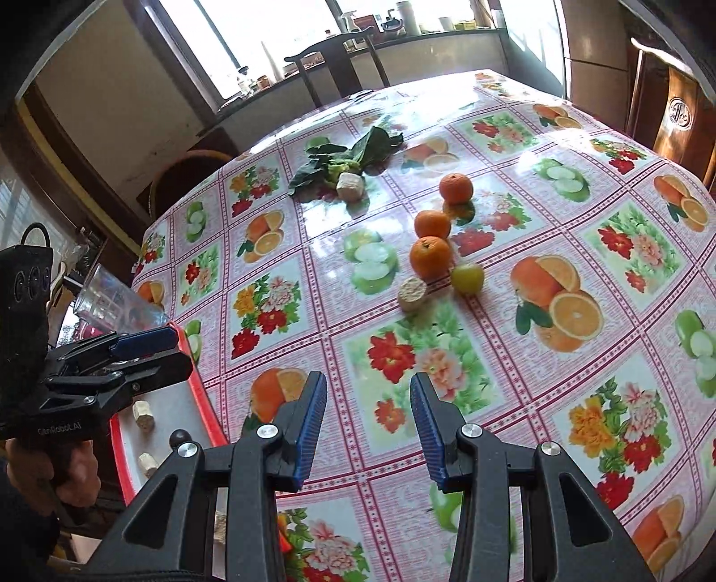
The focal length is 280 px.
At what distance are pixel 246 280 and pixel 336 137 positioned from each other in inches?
10.96

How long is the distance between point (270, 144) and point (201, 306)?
0.311 meters

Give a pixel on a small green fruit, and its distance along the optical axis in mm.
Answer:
(466, 278), 200 mm

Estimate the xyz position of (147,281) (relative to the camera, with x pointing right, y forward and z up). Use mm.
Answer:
(-388, 373, 47)

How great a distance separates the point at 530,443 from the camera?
14.1 centimetres

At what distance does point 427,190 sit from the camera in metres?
0.294

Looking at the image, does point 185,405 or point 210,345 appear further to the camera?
point 210,345

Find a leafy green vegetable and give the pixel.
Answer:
(345, 157)

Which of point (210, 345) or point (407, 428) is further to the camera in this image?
point (210, 345)

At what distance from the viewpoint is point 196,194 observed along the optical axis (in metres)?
0.417

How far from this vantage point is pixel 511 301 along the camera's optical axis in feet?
0.649

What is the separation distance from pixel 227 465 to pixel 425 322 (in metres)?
0.178

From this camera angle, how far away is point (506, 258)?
21.8cm

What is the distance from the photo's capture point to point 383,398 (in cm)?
19.4

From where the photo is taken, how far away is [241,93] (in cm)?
109.5

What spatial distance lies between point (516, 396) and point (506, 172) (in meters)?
0.260

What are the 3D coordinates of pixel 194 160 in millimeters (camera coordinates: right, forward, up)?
(-1038, 1256, 891)

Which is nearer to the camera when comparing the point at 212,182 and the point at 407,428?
the point at 407,428

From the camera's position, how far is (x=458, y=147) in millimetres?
314
